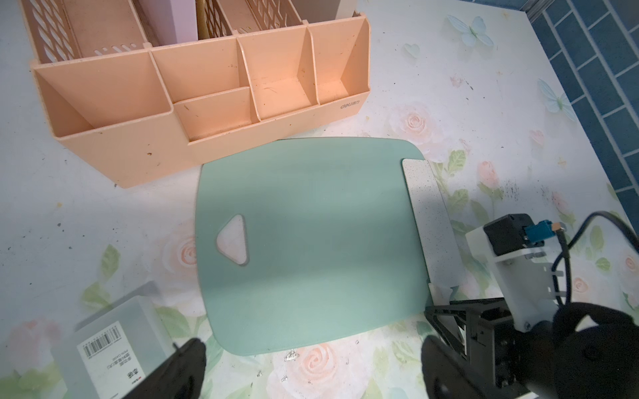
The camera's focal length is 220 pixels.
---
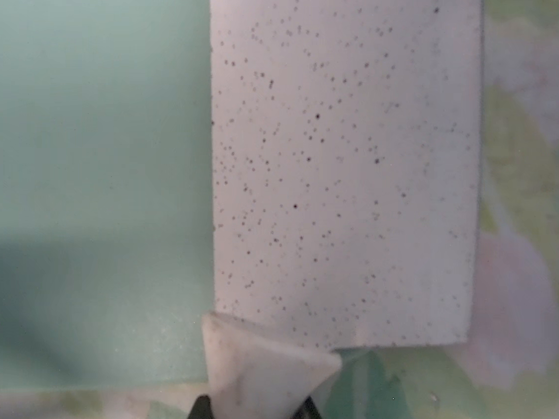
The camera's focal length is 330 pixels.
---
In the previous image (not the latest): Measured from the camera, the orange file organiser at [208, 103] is 9.2 inches away.
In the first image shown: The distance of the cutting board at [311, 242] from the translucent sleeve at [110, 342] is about 8.1 inches.
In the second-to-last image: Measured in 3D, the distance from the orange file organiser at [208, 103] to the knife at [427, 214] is 12.5 inches.
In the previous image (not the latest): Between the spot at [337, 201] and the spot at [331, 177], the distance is 1.3 inches.
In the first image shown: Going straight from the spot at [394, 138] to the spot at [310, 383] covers 13.0 inches.
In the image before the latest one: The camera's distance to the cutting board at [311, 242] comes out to 11.1 inches.
